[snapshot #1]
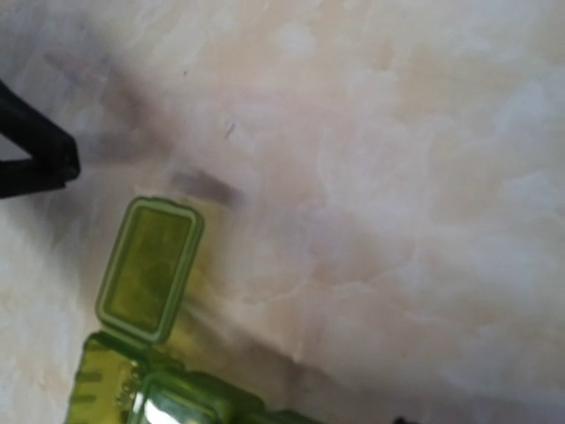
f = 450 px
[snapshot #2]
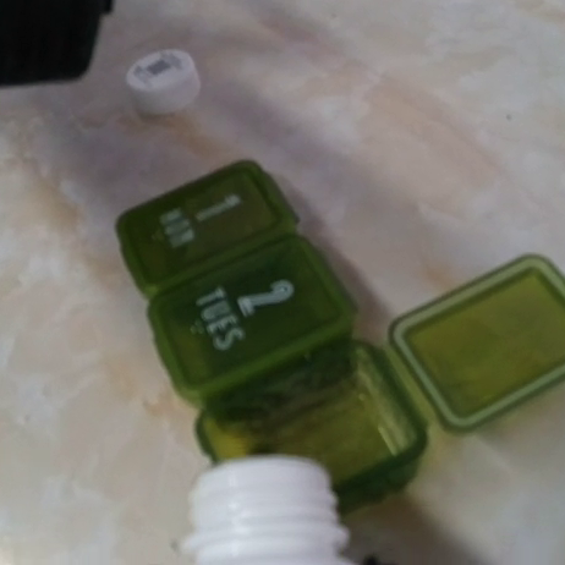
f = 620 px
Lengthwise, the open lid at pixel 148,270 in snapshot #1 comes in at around 1.6 in.
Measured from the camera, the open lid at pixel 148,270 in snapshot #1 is 5.1 in away.
